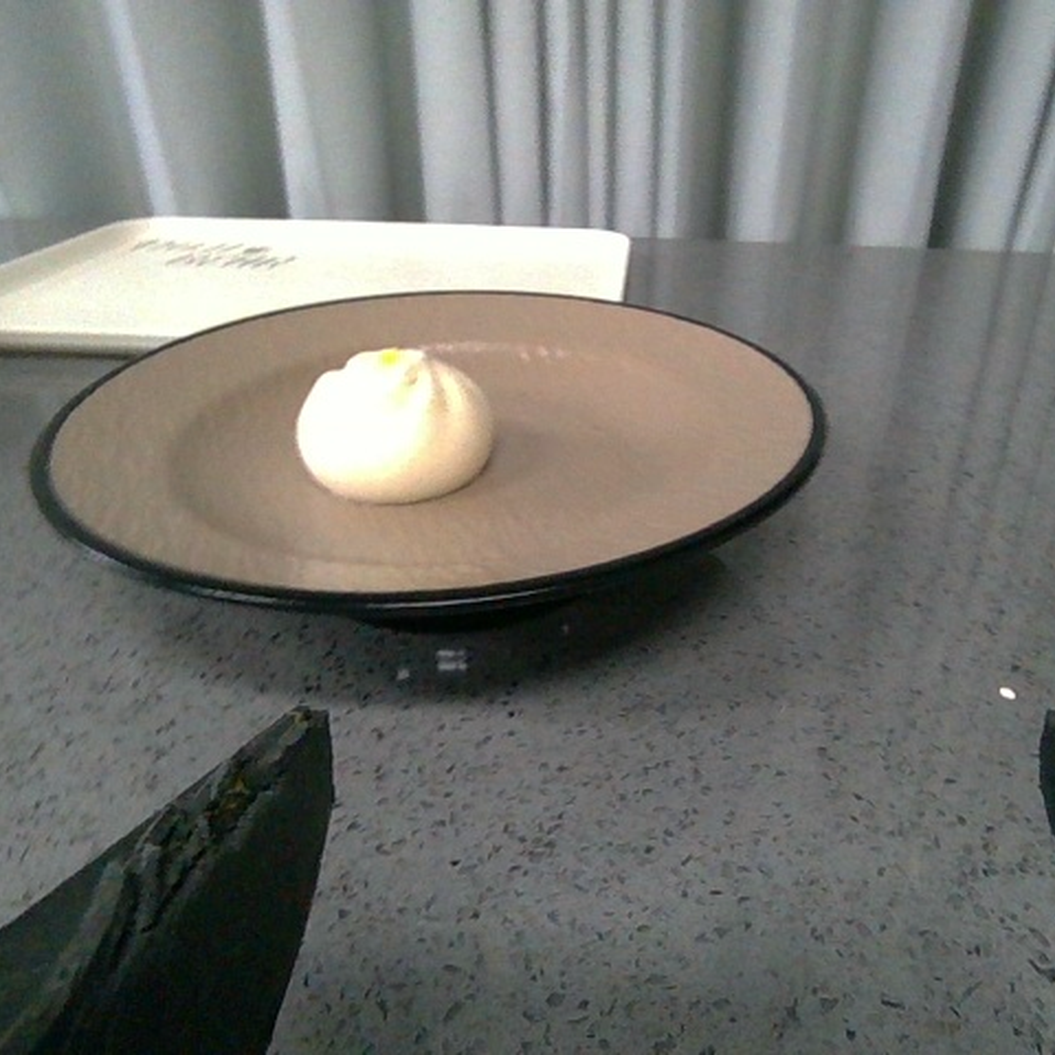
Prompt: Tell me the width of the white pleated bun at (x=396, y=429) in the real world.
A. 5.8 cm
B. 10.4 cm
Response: A. 5.8 cm

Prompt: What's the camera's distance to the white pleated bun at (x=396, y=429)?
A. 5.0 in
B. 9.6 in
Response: B. 9.6 in

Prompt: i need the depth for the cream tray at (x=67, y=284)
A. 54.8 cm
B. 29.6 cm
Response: A. 54.8 cm

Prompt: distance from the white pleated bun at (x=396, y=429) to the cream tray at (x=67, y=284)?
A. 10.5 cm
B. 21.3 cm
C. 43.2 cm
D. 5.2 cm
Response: C. 43.2 cm

